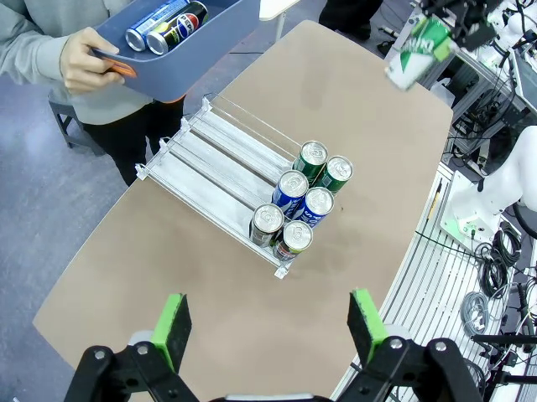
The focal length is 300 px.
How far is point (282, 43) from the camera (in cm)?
83.8
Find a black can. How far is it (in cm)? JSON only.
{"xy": [176, 29], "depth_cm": 43.8}
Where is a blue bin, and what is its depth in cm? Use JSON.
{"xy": [164, 77], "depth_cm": 39.8}
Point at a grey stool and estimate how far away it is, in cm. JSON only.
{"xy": [60, 109], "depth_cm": 121.3}
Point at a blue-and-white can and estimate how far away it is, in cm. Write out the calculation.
Position in the image: (291, 188)
Edges: (277, 184), (301, 199)
Apparent size = sqrt((301 - 277)^2 + (199 - 184)^2) = 28 px
Real size: about 4.8 cm
Distance from the camera = focal length * real size / apparent size = 300 * 4.8 / 28 = 51.4 cm
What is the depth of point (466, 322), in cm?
73.3
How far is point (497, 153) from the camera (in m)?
2.016
